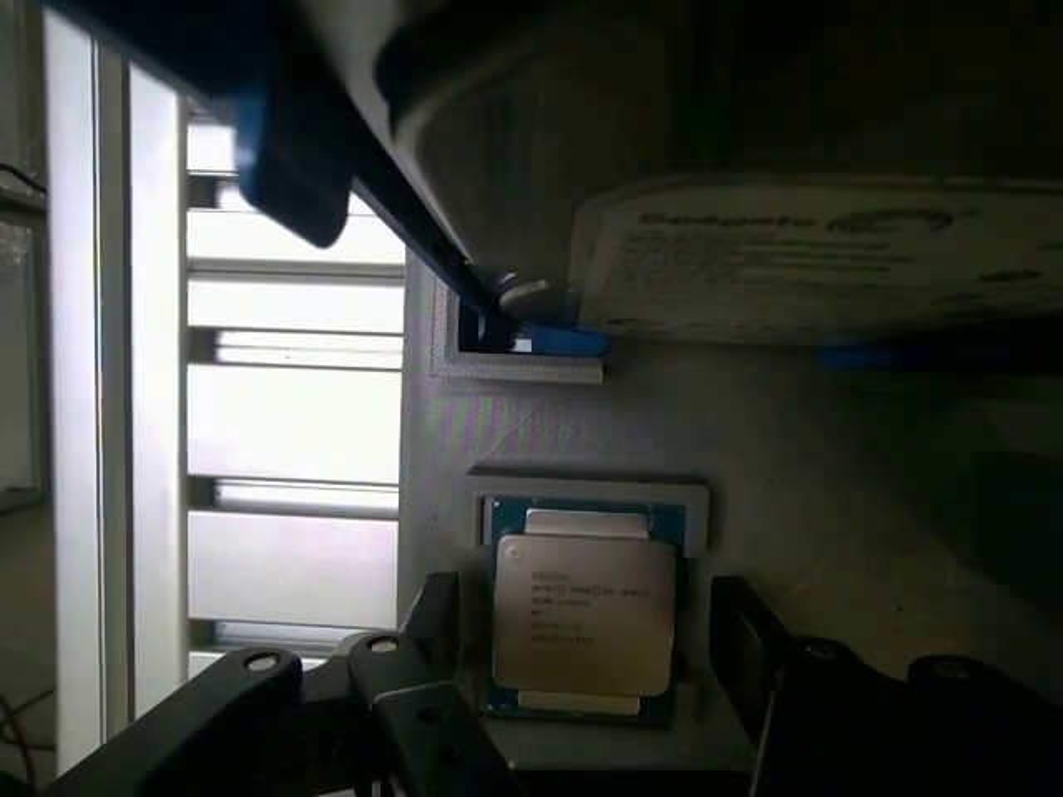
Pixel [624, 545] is 1.6 cm above the work surface.
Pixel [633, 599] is 1.6 cm above the work surface.
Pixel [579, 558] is 1.6 cm above the work surface.
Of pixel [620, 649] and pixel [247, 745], pixel [247, 745] is higher.
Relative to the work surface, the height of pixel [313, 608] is 0.0 cm.
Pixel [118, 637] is 0.0 cm above the work surface.
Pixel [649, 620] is 1.6 cm above the work surface.
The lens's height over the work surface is 16.6 cm.
